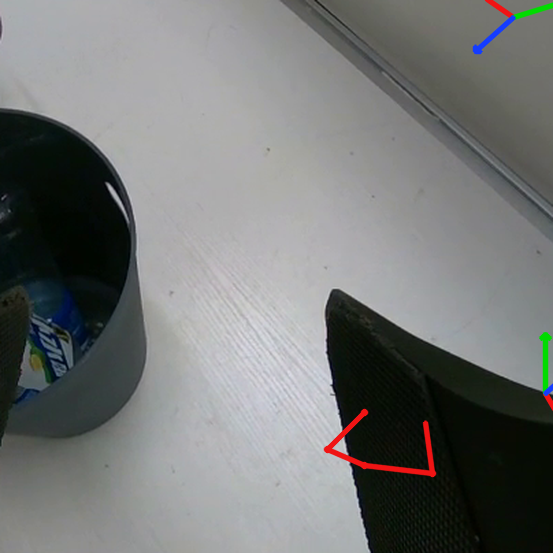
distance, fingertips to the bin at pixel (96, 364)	181 mm.
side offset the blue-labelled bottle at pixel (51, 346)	92 mm to the left.
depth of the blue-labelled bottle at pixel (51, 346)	356 mm.
